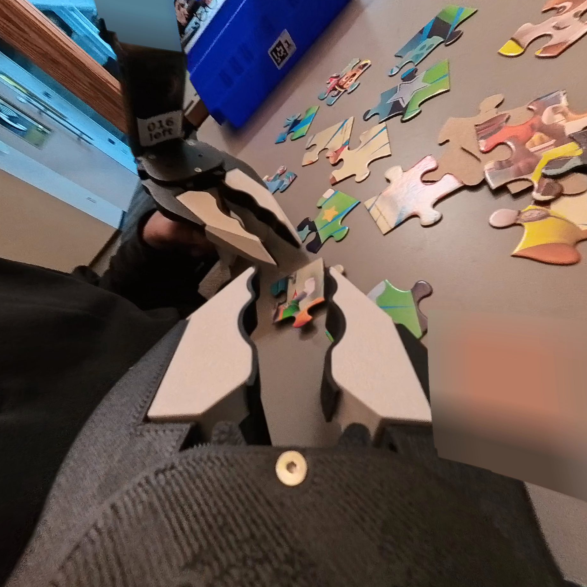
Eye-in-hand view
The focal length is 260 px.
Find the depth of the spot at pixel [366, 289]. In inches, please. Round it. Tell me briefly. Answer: Looks like 7 inches.
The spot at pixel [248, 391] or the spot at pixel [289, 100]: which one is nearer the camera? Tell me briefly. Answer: The spot at pixel [248, 391] is closer.
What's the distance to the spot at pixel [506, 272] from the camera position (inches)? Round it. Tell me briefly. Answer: About 5 inches from the camera.
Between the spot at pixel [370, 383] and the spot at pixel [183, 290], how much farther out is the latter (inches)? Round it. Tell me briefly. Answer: by 12 inches
